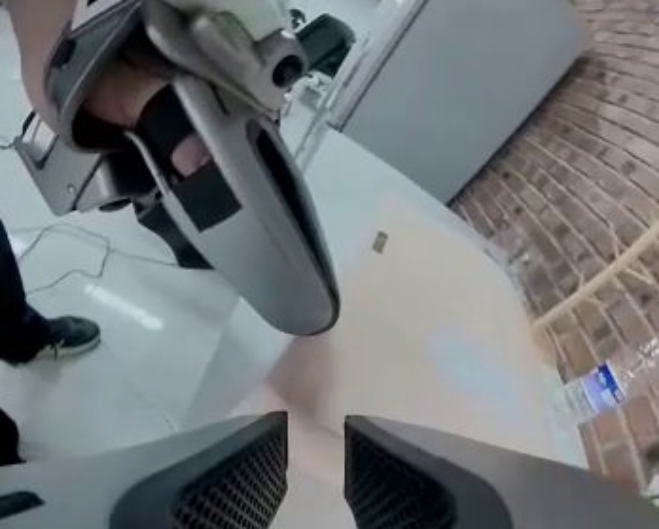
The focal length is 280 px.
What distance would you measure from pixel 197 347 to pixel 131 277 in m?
0.378

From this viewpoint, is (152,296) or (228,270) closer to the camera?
(228,270)

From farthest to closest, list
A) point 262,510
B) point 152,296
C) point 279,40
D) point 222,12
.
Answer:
point 152,296 > point 279,40 > point 222,12 > point 262,510

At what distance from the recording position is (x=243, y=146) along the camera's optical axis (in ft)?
0.346

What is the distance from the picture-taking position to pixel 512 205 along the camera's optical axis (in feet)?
2.676

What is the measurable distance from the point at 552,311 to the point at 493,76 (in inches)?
28.59

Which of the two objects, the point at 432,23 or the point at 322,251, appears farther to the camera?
the point at 432,23

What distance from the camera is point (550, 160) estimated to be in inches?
28.90

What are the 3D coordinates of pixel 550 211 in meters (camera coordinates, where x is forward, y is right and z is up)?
(0.676, 0.606, 0.148)

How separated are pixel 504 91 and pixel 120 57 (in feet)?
3.445

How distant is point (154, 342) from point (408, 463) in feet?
3.348

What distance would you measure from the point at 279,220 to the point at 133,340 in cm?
97.7

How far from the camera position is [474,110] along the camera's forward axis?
2.689 ft

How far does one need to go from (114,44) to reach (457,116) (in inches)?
39.23

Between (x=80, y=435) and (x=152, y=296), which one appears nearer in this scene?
(x=80, y=435)

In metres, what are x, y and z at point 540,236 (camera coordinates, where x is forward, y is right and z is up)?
(0.678, 0.570, 0.079)

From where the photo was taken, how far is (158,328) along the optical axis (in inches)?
34.66

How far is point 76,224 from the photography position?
37.13 inches

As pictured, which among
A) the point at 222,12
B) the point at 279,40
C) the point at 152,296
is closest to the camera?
the point at 222,12

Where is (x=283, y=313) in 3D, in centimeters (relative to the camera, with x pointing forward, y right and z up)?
(11.7, -1.9, -2.1)

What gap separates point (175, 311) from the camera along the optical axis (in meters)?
0.952

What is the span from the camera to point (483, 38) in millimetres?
671

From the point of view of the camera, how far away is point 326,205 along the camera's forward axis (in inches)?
14.93
